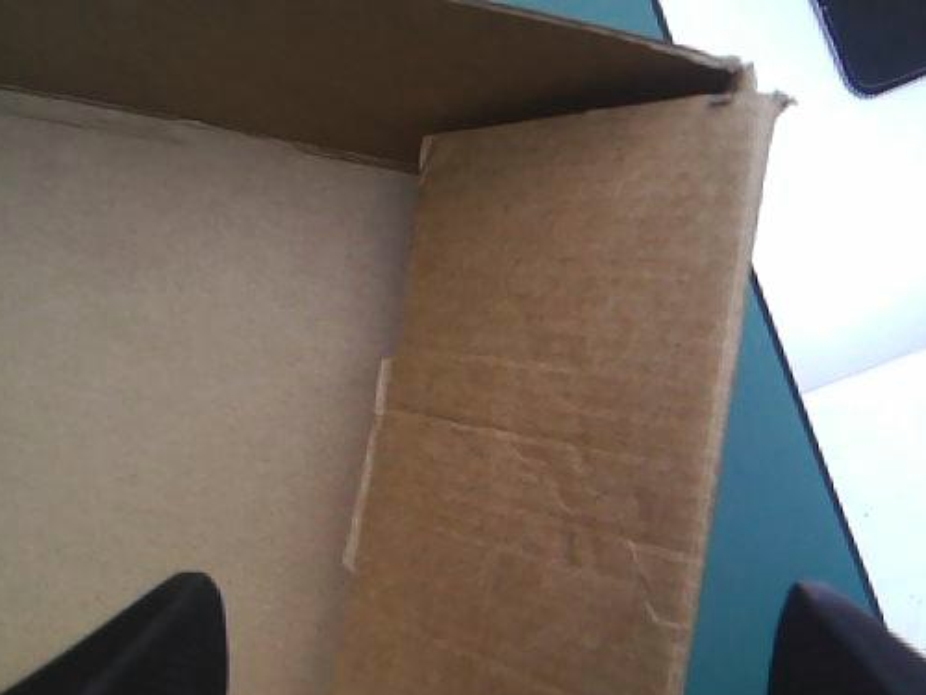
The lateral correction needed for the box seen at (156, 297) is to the left.
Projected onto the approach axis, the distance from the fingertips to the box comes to seventeen centimetres.
